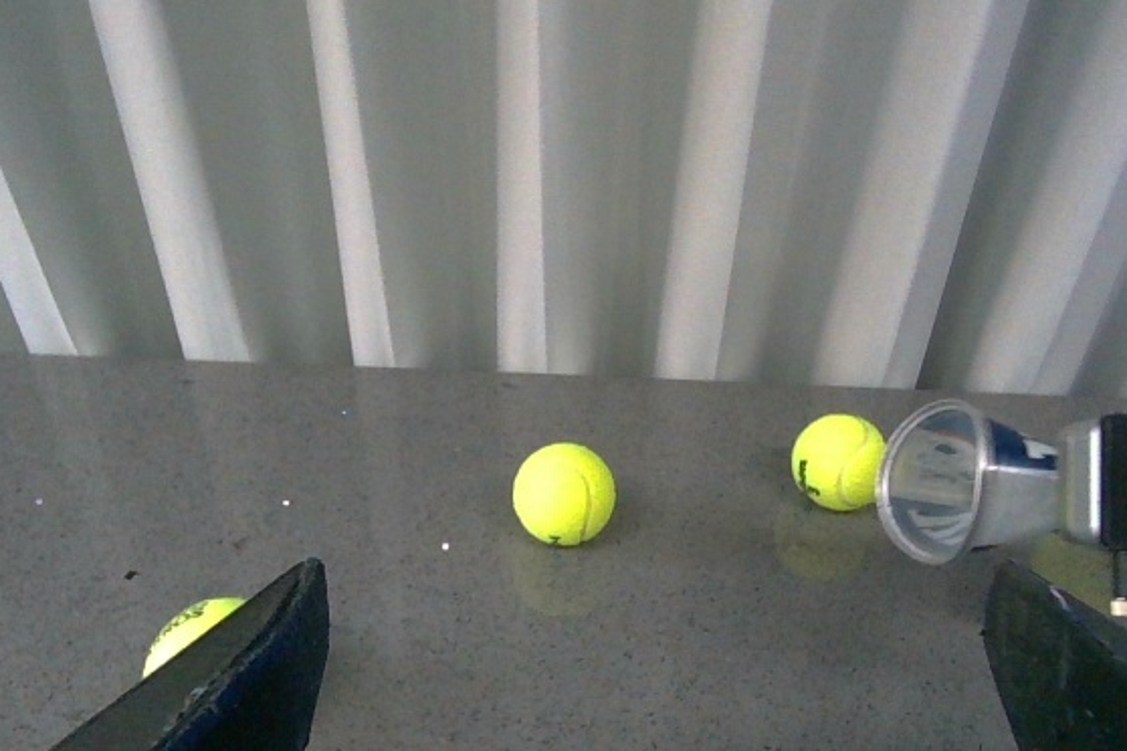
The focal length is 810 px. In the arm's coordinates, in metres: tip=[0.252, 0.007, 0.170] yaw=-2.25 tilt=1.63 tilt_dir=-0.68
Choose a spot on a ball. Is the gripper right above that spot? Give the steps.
Ball: pixel (566, 495)
Going straight down, the gripper lands: below the image
Error right in the image ≈ -0.008 m
Error up in the image ≈ 0.354 m
Image right, in the arm's axes = (cos(yaw), sin(yaw)) = (cos(-2.25), sin(-2.25)) = (-0.628, -0.778)
Image up, in the arm's axes = (-sin(yaw), cos(yaw)) = (0.778, -0.628)
Move = error right * image right + error up * image up = -0.008 * (-0.628, -0.778) + 0.354 * (0.778, -0.628) = (0.280, -0.216) m
Target = tip + move = (0.252, 0.007) + (0.280, -0.216) = (0.532, -0.209) m
Length of the move = sqrt(0.280^2 + (-0.216)^2) = 0.354 m
Lined up (within 0.02 m)? 0.354 >= 0.02, so no
